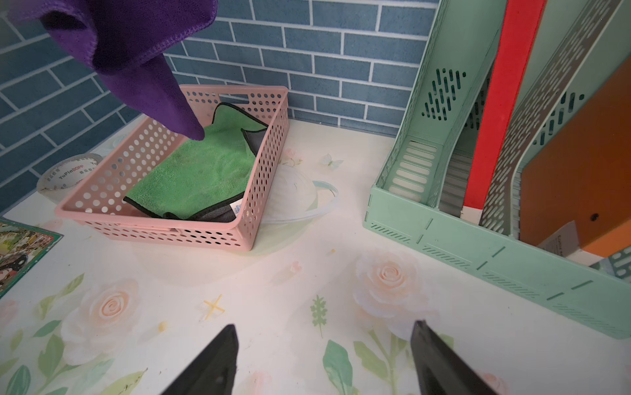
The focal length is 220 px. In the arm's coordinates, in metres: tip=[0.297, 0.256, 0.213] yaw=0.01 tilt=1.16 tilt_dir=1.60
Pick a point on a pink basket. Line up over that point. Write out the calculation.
Pink basket: at (171, 236)
Spot straight below the gripper: (325, 375)
Gap right in the image ≈ -0.222 m
Gap up in the image ≈ 0.148 m
Image right, in the arm's axes = (cos(yaw), sin(yaw)) = (cos(0.01), sin(0.01)) = (1.000, 0.010)
Image up, in the arm's axes = (-sin(yaw), cos(yaw)) = (-0.010, 1.000)
Move = gap right * image right + gap up * image up = -0.222 * (1.000, 0.010) + 0.148 * (-0.010, 1.000) = (-0.223, 0.146) m
New position = tip + move = (0.297, 0.256) + (-0.223, 0.146) = (0.074, 0.402) m
Distance to move = sqrt((-0.223)^2 + 0.146^2) = 0.267 m
Lined up before the move (within 0.02 m)? 0.267 >= 0.02, so no
